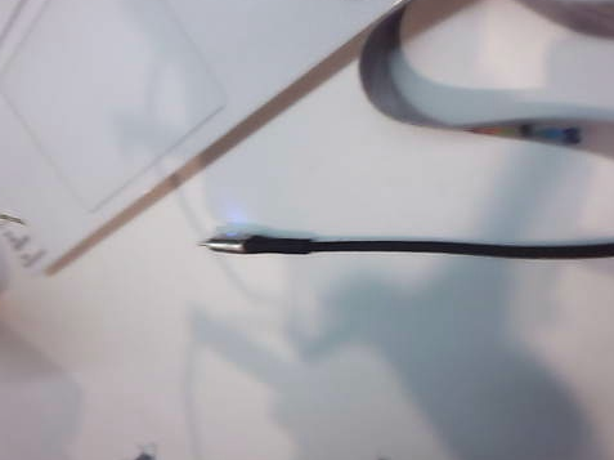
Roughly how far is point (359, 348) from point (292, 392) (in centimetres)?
5.4

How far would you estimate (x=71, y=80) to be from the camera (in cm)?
23.5

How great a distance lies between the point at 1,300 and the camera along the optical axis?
393 millimetres

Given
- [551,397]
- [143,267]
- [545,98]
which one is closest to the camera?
[545,98]

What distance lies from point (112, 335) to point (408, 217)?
216mm

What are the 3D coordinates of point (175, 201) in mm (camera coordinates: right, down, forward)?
(-55, -12, 245)

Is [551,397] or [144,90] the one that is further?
[144,90]

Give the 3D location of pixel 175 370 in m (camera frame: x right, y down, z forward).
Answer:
(-0.070, 0.075, 0.314)

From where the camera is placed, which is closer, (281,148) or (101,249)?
(281,148)

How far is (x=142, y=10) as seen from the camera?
0.649ft

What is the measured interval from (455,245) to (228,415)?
179mm

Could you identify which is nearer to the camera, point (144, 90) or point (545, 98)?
point (545, 98)

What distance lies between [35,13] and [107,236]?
104 millimetres

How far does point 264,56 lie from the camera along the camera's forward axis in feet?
0.584

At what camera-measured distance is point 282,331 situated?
24.8cm

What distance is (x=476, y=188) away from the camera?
168 mm

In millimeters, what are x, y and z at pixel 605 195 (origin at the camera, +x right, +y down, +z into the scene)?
(77, -9, 150)

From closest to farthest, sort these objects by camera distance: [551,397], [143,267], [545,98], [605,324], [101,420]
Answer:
[545,98], [605,324], [551,397], [143,267], [101,420]

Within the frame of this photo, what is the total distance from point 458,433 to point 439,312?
0.183 ft

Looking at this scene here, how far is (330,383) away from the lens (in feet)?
0.815

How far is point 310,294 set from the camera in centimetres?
22.8

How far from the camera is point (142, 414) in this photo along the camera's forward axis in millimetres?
362

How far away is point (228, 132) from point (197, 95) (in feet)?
0.054
